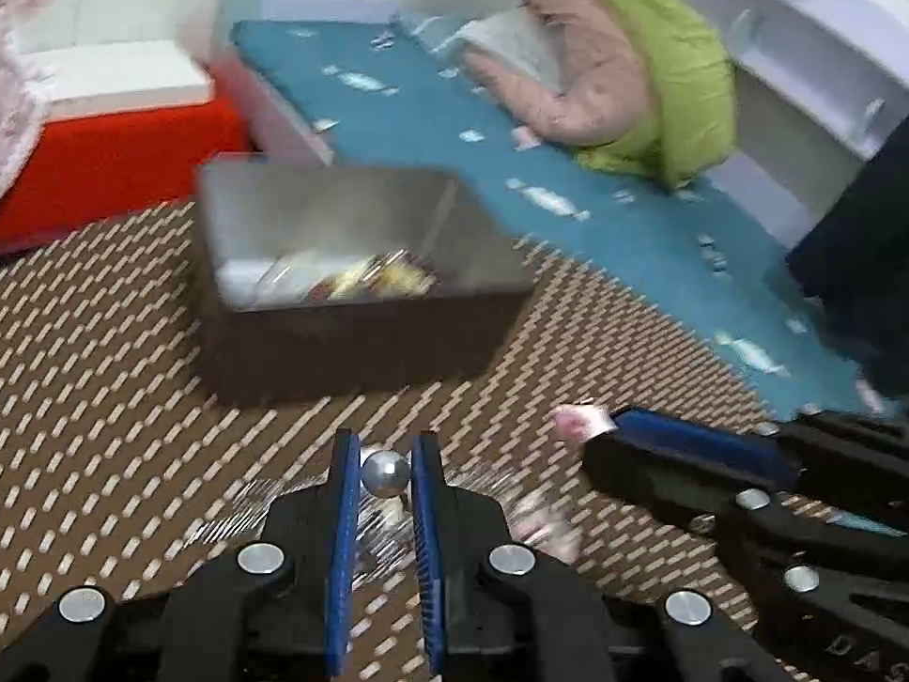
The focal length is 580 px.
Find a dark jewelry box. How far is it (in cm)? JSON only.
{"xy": [346, 338], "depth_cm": 23.2}
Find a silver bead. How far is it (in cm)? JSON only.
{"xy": [386, 474], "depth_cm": 12.4}
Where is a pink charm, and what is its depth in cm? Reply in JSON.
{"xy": [572, 423], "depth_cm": 14.9}
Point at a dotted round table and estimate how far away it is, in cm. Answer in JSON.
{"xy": [27, 451], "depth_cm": 19.5}
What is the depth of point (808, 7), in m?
1.116
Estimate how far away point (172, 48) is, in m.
1.250
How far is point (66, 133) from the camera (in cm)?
97.4
